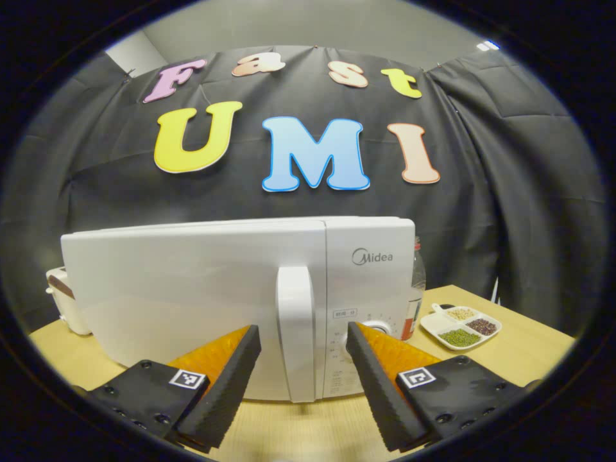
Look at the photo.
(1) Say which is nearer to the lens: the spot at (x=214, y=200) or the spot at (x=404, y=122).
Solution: the spot at (x=214, y=200)
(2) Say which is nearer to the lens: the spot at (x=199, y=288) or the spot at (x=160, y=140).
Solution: the spot at (x=199, y=288)
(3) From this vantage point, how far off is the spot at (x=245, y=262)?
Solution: 15.0 cm
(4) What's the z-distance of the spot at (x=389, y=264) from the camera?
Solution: 15.6 cm
